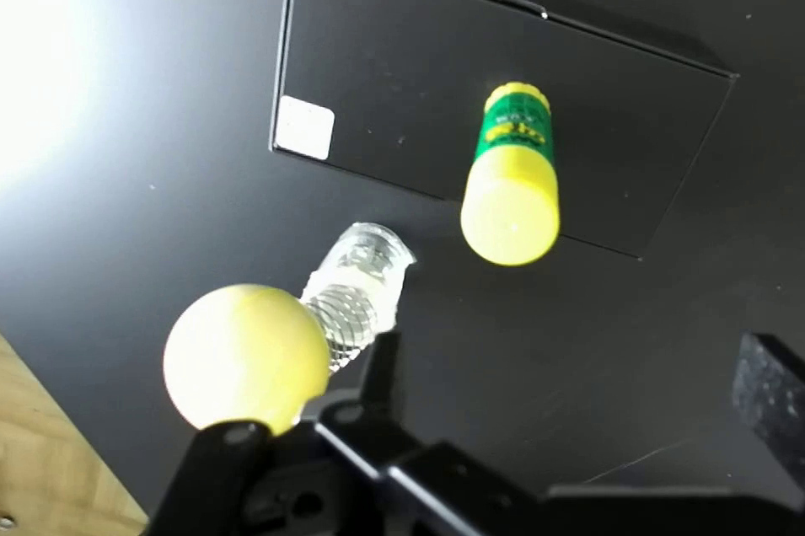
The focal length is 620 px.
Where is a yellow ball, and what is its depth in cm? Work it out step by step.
Location: (248, 347)
Endpoints: (165, 351), (328, 364)
Size in pixels = √((328 − 165)² + (364 − 351)²) = 164 px
True size ≈ 7.1 cm
Depth = focal length × true size ÷ size in pixels = 620 × 7.1 ÷ 164 = 26.8 cm
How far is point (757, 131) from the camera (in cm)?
35.7
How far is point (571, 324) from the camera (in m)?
0.444
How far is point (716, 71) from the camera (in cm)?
27.1
